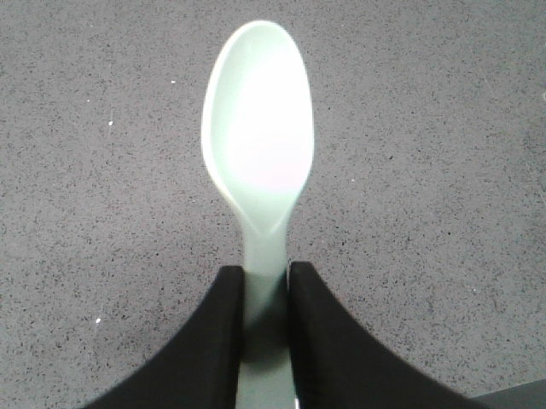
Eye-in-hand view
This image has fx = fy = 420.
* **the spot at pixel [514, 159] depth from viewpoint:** 482 mm
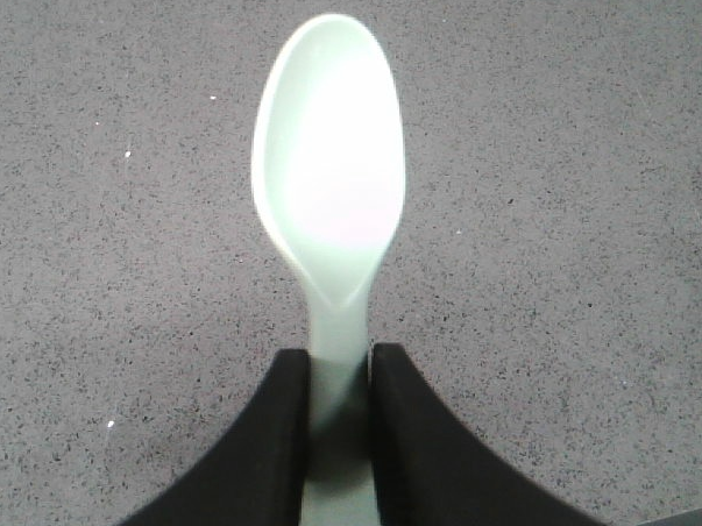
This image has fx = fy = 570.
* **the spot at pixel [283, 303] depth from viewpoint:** 423 mm
